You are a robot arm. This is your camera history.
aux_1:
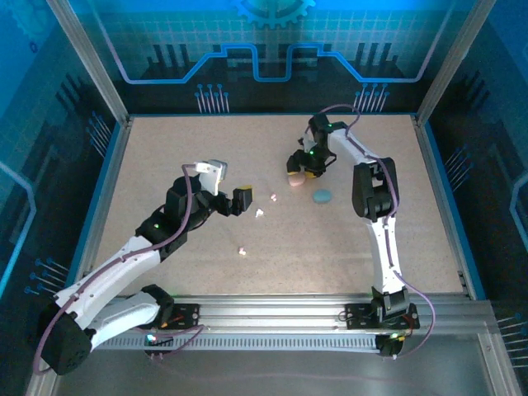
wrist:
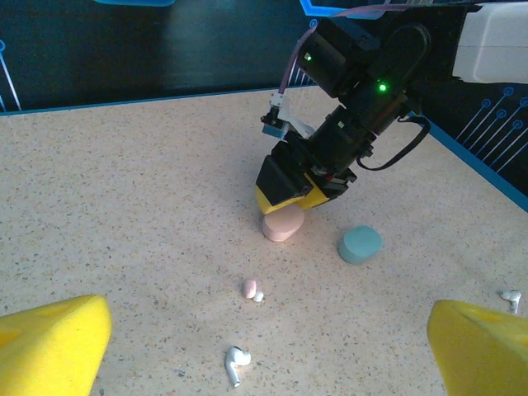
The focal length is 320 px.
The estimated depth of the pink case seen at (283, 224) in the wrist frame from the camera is forty centimetres.
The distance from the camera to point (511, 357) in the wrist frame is six centimetres.
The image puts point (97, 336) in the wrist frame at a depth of nine centimetres.
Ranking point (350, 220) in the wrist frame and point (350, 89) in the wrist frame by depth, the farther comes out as point (350, 220) in the wrist frame.
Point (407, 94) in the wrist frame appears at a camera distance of thirty-one centimetres.
